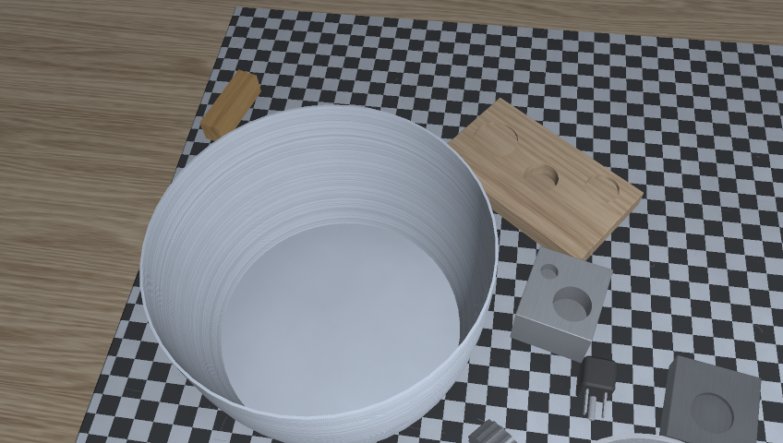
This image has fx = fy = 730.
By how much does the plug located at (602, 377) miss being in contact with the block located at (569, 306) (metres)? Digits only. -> 0.006
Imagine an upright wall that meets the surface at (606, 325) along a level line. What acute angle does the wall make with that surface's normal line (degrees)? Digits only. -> 0
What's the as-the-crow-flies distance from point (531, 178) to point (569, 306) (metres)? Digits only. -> 0.133
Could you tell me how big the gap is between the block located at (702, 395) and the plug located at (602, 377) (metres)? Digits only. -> 0.039
